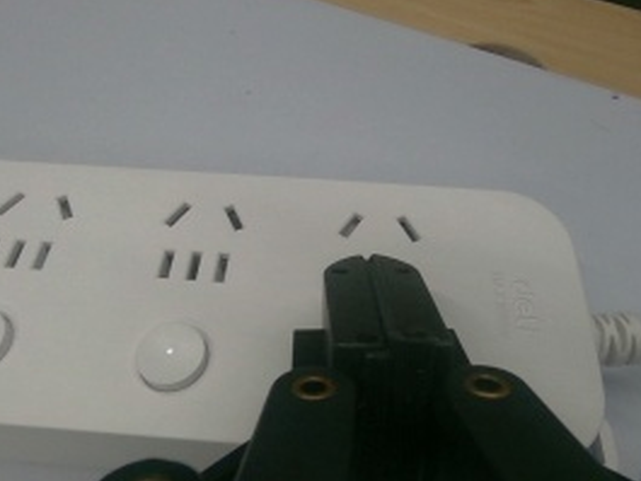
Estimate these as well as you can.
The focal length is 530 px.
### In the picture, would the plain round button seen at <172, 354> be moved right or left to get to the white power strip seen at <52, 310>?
left

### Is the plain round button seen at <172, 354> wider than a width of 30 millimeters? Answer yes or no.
no

